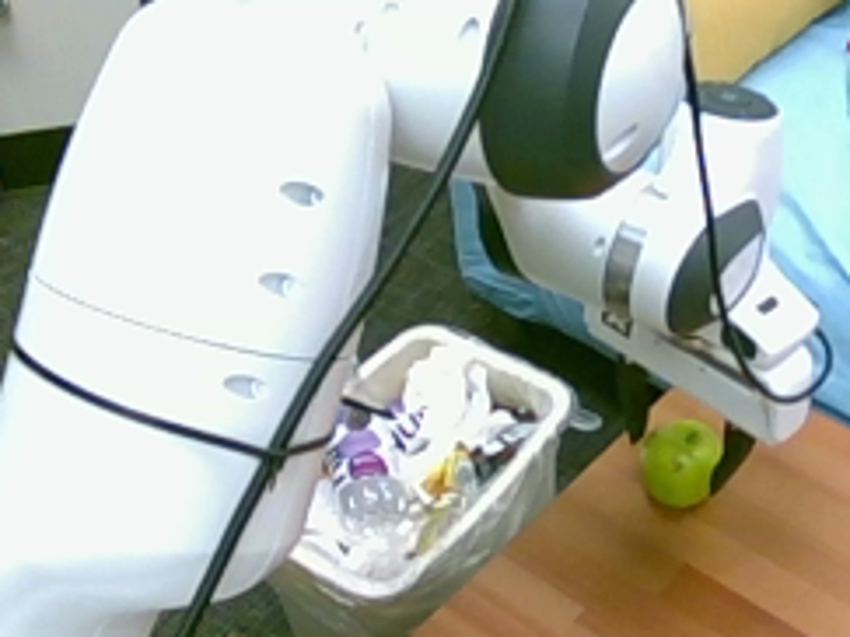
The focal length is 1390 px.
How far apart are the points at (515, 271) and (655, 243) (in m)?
0.108
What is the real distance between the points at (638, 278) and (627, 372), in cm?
25.8
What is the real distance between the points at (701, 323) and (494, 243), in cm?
14.7
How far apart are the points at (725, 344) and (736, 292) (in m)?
0.090
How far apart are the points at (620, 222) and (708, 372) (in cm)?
20.4
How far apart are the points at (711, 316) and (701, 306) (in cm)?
1.7
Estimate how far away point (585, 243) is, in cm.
89.8
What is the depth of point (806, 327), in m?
1.012
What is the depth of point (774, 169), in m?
0.946
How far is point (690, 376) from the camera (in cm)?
107.8
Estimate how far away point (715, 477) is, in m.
1.130
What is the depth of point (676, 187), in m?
0.896
